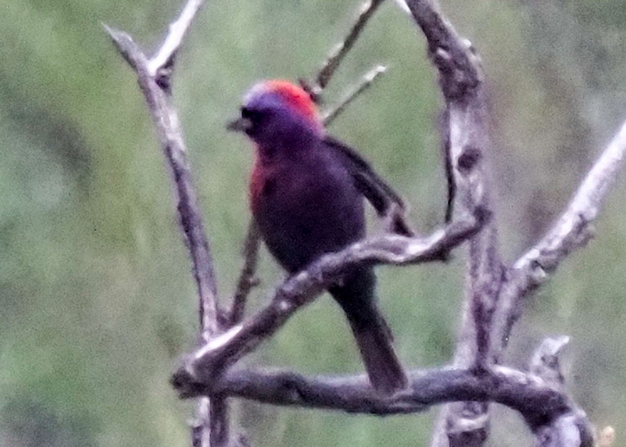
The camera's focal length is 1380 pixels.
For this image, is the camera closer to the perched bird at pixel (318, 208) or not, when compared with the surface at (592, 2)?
yes
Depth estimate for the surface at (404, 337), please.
about 26.4 inches
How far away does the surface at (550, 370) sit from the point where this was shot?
about 23.4 inches
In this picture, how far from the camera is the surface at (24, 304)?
about 26.7 inches
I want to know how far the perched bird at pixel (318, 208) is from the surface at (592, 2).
about 9.8 inches
